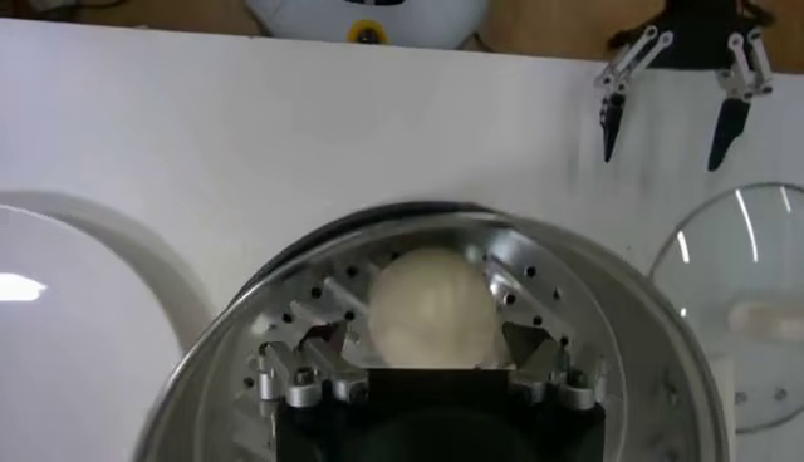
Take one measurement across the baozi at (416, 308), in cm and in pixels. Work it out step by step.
Real span ≈ 7.7 cm
Endpoints: (368, 308), (498, 308)
Span in pixels = 498 - 368 = 130 px
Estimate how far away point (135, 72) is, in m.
0.346
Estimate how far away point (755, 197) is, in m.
0.450
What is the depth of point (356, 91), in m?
0.376
